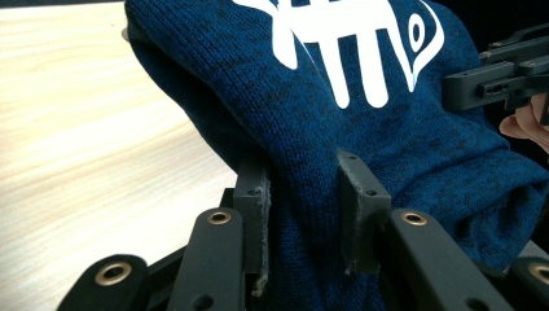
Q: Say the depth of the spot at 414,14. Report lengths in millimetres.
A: 160 millimetres from the camera.
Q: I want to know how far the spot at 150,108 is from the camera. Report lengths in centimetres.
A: Close to 31.2 centimetres.
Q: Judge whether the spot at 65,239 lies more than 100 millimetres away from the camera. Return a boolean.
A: True
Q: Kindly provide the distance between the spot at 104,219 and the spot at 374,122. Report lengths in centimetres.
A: Around 21.9 centimetres.
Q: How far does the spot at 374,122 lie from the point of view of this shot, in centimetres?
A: Around 13.1 centimetres.
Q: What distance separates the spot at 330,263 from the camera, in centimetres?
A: Approximately 9.1 centimetres.
